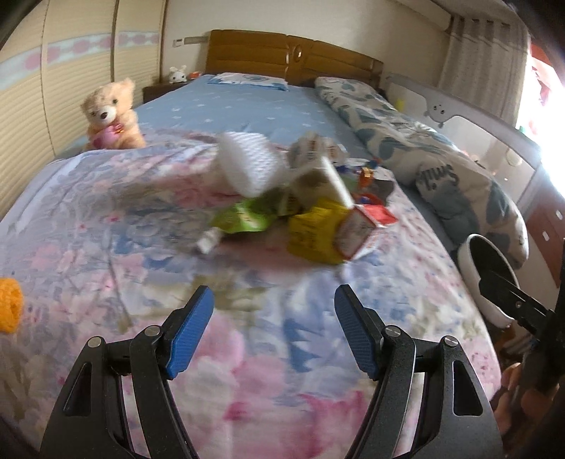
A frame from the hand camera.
Any idea how far point (168,210) is from point (179,321), in millimeters? Digits only.
=> 203
Work out how far the rolled blue-patterned quilt at (441,170) is from the camera's viewpoint. In millimeters, please. Digits only.
=> 424
At which pixel can you see a wooden headboard, and how far away, in millimeters?
=> (293,60), 1622 mm
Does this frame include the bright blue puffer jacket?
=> no
Locate the yellow packet and estimate the distance from the camera (millimeters).
=> (314,230), 204 mm
Where in the image do you see a floral blanket, and how far from the camera (in millimeters)?
=> (177,247), 211 mm
